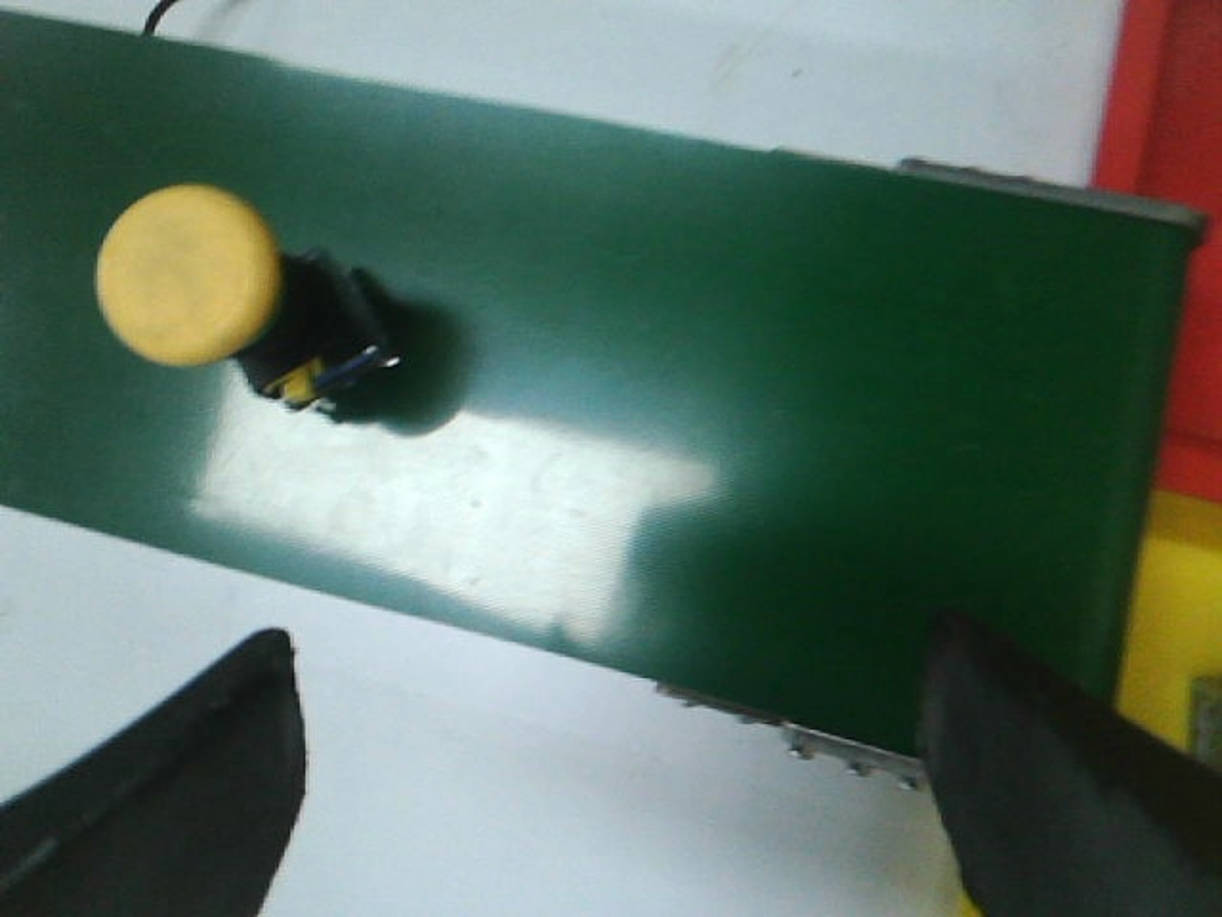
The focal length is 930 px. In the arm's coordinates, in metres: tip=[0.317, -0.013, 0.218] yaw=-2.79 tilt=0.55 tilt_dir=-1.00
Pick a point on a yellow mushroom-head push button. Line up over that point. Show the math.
Yellow mushroom-head push button: at (197, 285)
Going straight down, the gripper lands at: (687, 648)
Offset right in the picture: about -0.086 m
Offset up in the picture: about 0.075 m
Picture right, in the arm's axes = (cos(yaw), sin(yaw)) = (cos(-2.79), sin(-2.79)) = (-0.939, -0.344)
Picture up, in the arm's axes = (-sin(yaw), cos(yaw)) = (0.344, -0.939)
Move = offset right * picture right + offset up * picture up = -0.086 * (-0.939, -0.344) + 0.075 * (0.344, -0.939) = (0.107, -0.041) m
Target = tip + move = (0.317, -0.013) + (0.107, -0.041) = (0.424, -0.054) m
Length of the move = sqrt(0.107^2 + (-0.041)^2) = 0.115 m
Lined up already (within 0.02 m)? 0.115 >= 0.02, so no
